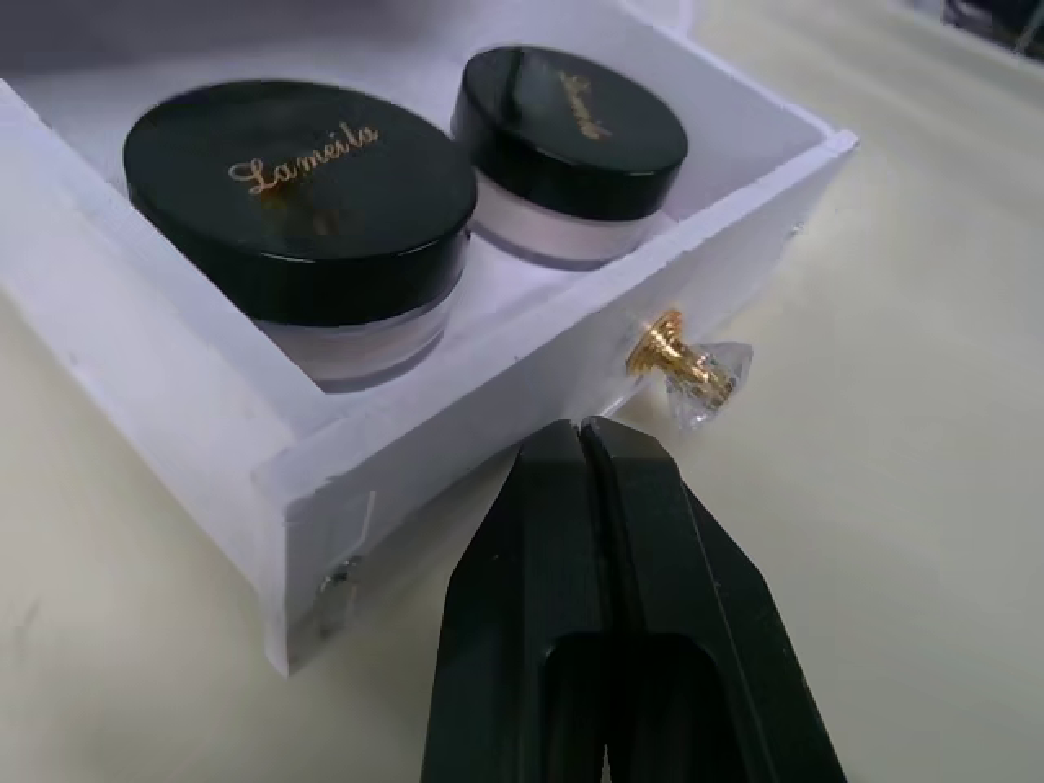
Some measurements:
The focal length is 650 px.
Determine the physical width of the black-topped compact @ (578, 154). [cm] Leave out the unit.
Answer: 4.7
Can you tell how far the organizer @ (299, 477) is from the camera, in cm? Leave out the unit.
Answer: 5.7
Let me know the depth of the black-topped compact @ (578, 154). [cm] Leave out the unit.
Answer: 12.3
